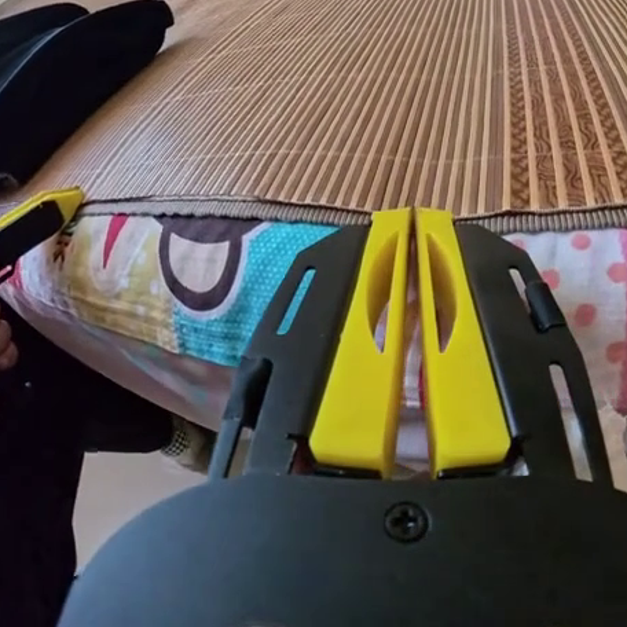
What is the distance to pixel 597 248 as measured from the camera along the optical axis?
14.0 cm

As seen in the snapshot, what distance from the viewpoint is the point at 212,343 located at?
24.1 centimetres

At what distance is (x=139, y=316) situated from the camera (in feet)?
0.89

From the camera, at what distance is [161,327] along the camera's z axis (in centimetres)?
26.3

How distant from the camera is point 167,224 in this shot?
0.26 metres

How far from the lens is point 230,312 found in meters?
0.23

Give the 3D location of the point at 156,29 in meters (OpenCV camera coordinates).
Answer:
(-0.281, -0.424, 0.484)

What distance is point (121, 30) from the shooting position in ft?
1.46

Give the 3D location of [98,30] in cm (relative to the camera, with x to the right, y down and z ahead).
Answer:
(-34.2, -37.4, 42.0)

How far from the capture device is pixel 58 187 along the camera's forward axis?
0.37 meters

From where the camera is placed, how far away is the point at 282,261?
21.0 cm

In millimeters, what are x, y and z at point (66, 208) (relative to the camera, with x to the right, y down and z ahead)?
(-230, -80, 311)
